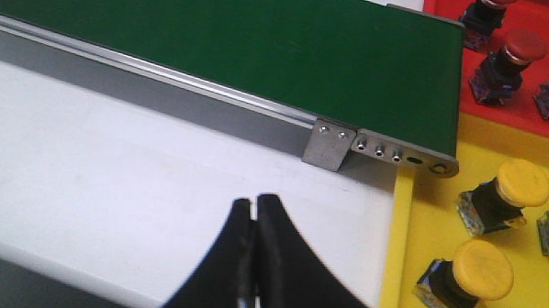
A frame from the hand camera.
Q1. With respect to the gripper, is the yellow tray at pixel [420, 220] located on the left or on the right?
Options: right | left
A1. right

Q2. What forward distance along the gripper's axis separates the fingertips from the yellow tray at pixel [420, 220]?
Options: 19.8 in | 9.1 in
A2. 9.1 in

